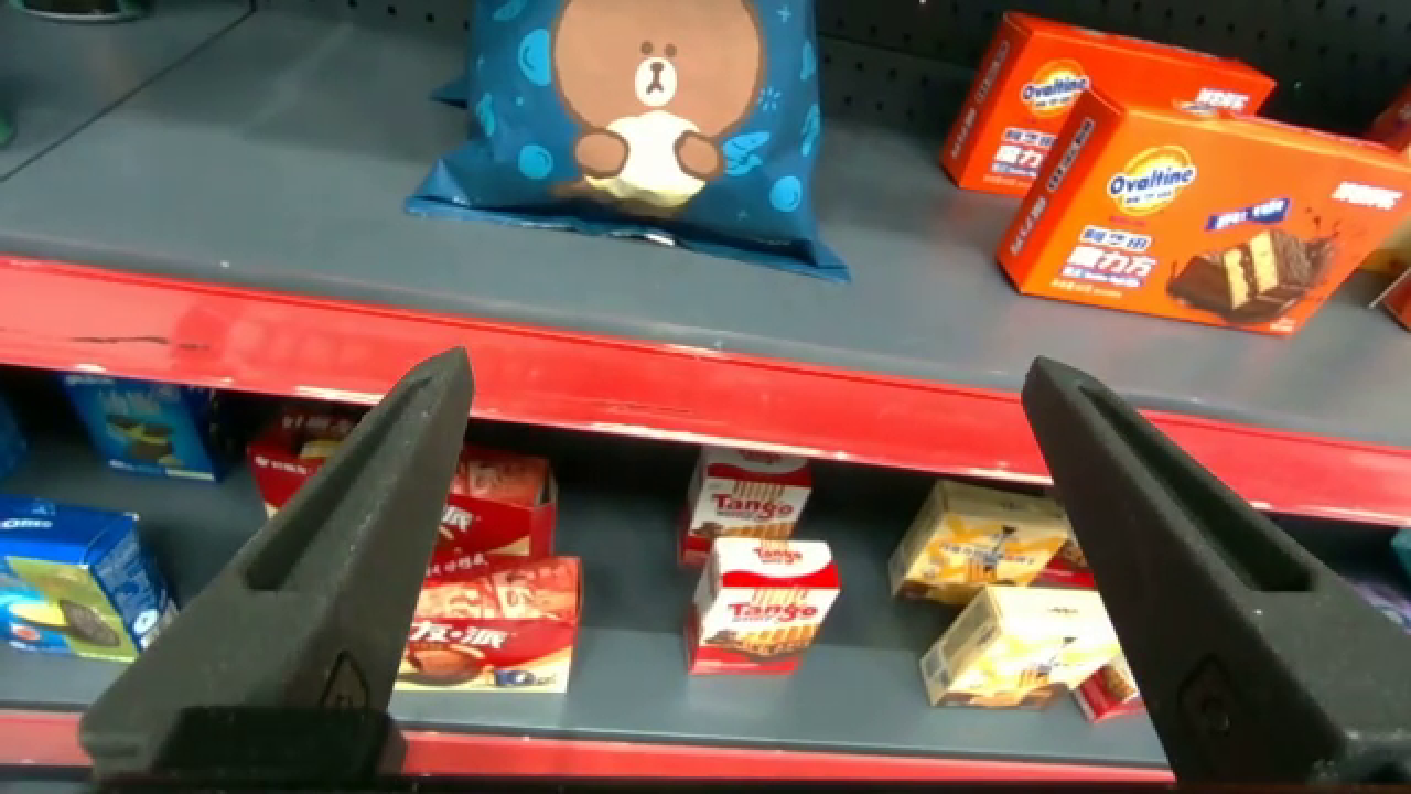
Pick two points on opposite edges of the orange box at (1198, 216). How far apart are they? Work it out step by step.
Physical size ≈ 18.7 cm
Endpoints: (1033, 185), (1377, 250)
Apparent size = √((1377 - 1033)² + (250 - 185)²) = 350 px
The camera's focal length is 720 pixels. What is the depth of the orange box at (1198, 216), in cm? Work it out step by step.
Depth = focal length · physical size / apparent size = 720 · 18.7 / 350 = 38.5 cm
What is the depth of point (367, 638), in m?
0.08
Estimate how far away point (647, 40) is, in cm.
29.7
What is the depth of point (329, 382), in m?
0.29
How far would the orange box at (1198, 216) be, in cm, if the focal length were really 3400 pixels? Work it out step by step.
Depth = focal length · physical size / apparent size = 3400 · 18.7 / 350 = 181.7 cm
